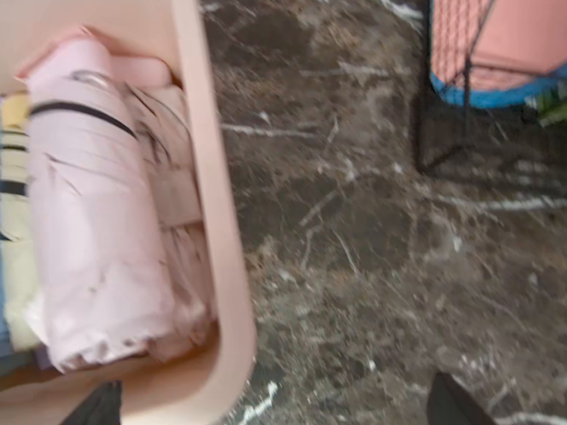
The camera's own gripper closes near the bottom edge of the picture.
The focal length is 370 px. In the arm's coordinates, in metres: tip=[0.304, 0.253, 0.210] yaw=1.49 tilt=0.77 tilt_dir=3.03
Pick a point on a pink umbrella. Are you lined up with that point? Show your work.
Pink umbrella: pixel (93, 216)
Where the gripper would land if lowered vertically: (256, 346)
Gap right in the image ≈ -0.077 m
Gap up in the image ≈ 0.059 m
Image right, in the arm's axes = (cos(yaw), sin(yaw)) = (cos(1.49), sin(1.49)) = (0.081, 0.997)
Image up, in the arm's axes = (-sin(yaw), cos(yaw)) = (-0.997, 0.081)
Move = gap right × image right + gap up × image up = -0.077 × (0.081, 0.997) + 0.059 × (-0.997, 0.081) = (-0.065, -0.072) m
New position = tip + move = (0.304, 0.253) + (-0.065, -0.072) = (0.239, 0.181) m
Distance to move = √((-0.065)² + (-0.072)²) = 0.097 m
Lined up (within 0.02 m)? 0.097 ≥ 0.02, so no
